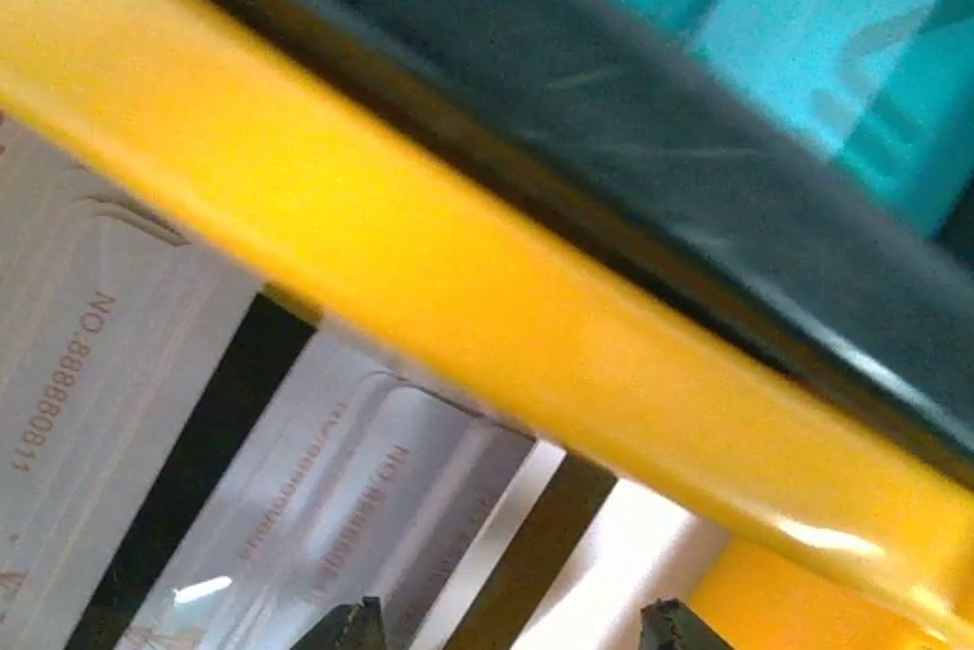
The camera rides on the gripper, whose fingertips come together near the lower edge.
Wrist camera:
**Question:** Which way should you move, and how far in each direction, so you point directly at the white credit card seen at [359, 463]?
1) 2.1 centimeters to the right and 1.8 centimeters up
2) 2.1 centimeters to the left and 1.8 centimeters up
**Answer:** 2

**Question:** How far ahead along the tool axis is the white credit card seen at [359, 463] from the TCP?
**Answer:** 1.6 centimeters

